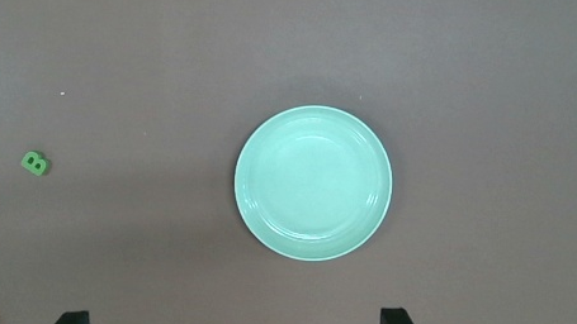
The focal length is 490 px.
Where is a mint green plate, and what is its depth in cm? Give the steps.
Position in the image: (313, 170)
Edge pixels: (235, 183), (391, 183)
Apparent size = 391 - 235 = 156 px
Real size: about 19.8 cm
Depth = focal length * real size / apparent size = 490 * 19.8 / 156 = 62.2 cm
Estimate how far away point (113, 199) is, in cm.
64.9
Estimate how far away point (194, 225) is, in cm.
65.1
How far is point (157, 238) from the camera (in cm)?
65.3
